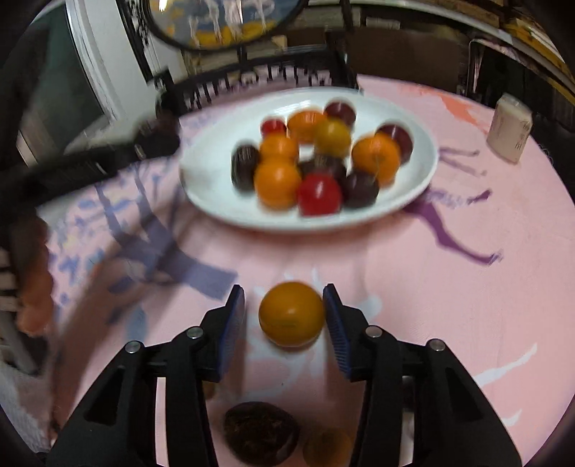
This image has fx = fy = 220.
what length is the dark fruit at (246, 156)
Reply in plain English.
At full length, the dark fruit at (246, 156) measures close to 3.9 cm.

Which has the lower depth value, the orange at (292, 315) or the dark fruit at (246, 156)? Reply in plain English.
In this photo, of the orange at (292, 315) and the dark fruit at (246, 156), the one closer to the camera is the orange.

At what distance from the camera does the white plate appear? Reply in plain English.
The estimated depth of the white plate from the camera is 22.1 cm.

